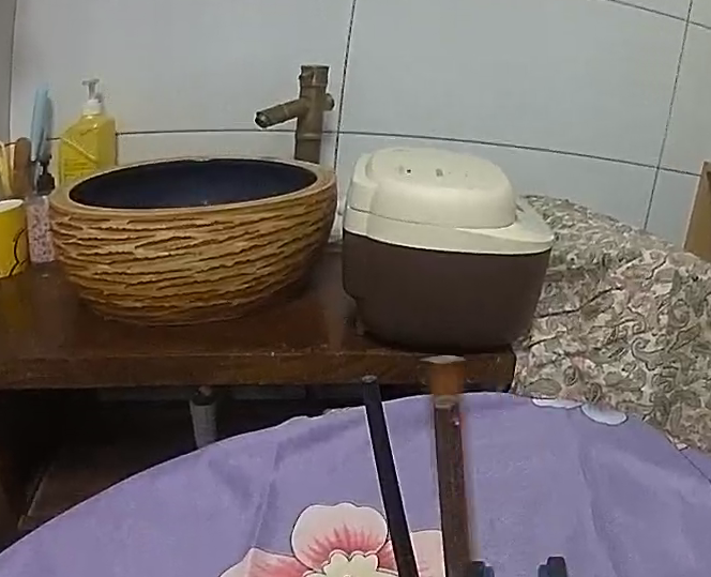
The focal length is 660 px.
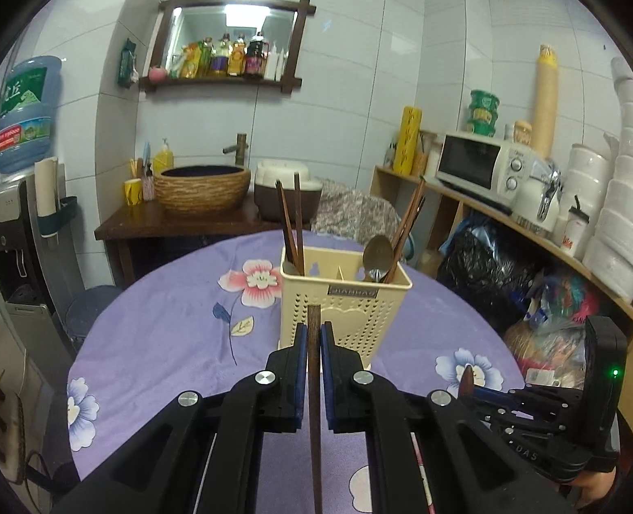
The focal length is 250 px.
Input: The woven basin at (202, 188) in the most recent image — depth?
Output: approximately 28.3 in
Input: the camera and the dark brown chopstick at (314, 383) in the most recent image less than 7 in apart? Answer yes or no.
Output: yes
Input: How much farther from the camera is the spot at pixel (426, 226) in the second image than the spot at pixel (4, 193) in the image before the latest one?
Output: 8.7 in
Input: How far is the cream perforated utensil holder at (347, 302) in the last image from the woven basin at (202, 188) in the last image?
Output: approximately 26.1 in
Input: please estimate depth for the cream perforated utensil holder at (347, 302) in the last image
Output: approximately 10.2 in
